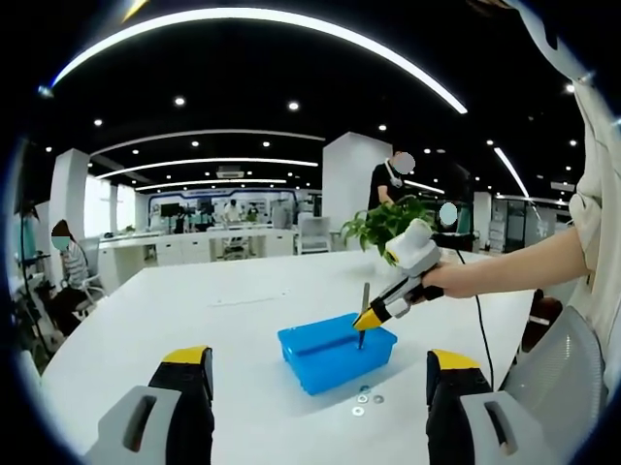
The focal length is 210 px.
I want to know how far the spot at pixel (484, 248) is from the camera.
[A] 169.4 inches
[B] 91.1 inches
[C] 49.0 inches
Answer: [A] 169.4 inches
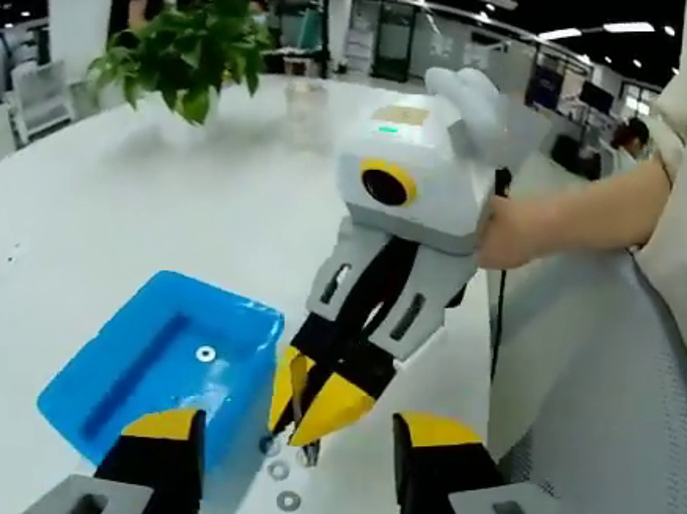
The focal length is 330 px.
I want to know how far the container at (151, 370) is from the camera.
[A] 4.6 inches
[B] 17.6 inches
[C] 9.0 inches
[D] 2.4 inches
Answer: [C] 9.0 inches
